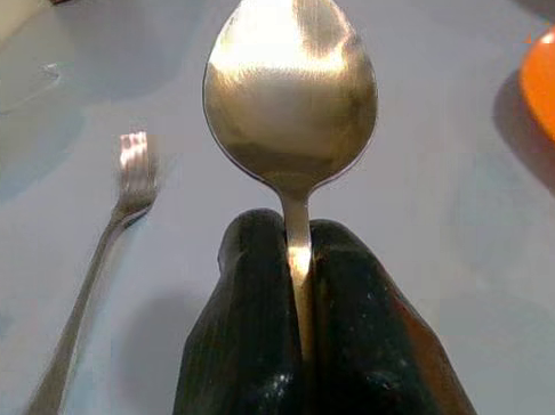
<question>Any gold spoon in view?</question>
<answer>yes</answer>
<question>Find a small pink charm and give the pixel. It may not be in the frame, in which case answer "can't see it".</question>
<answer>can't see it</answer>
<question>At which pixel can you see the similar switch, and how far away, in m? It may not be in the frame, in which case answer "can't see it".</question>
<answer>can't see it</answer>
